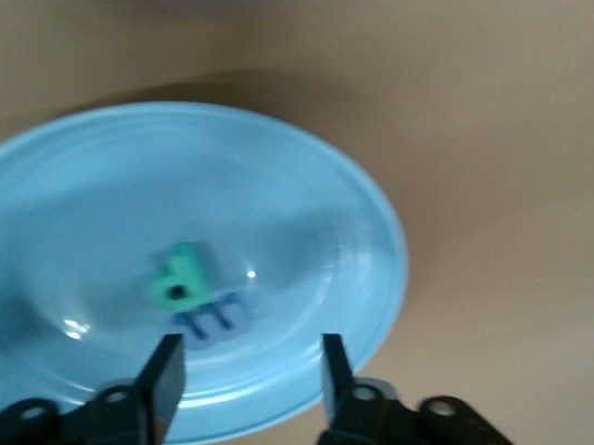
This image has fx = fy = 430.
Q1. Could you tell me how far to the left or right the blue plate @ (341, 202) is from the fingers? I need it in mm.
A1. right 36mm

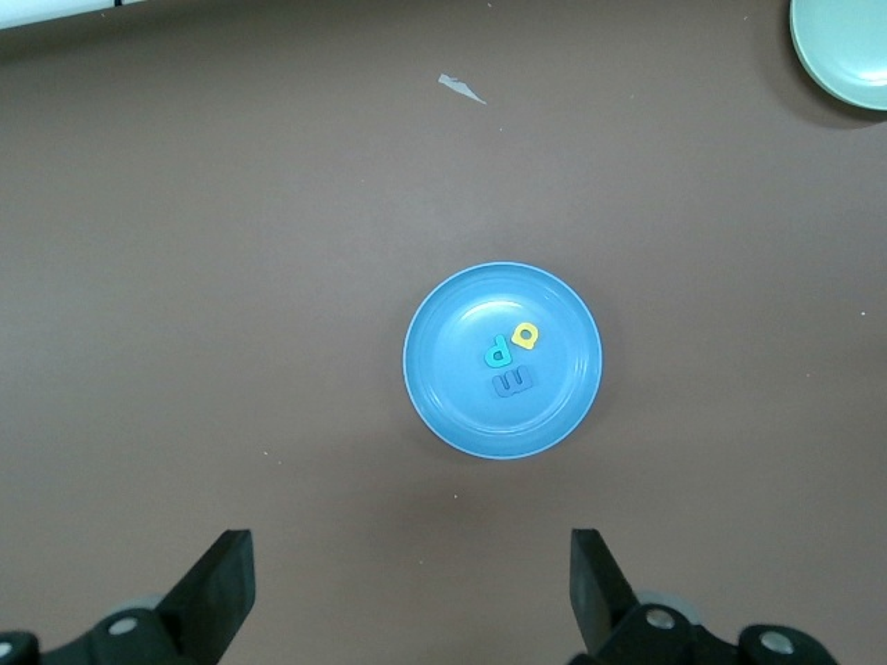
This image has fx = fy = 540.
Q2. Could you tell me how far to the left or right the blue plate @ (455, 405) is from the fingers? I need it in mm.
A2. right 17mm

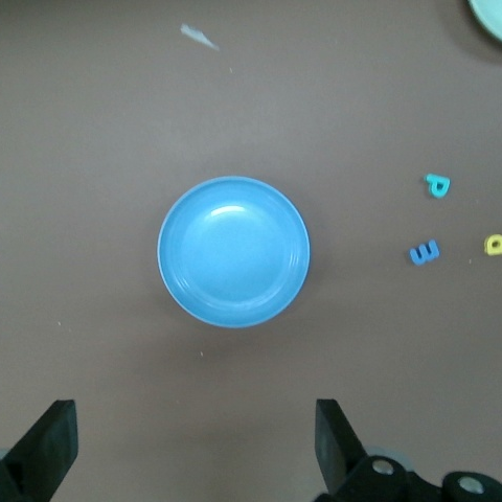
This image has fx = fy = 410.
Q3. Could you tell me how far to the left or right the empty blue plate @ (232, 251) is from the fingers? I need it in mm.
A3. right 23mm

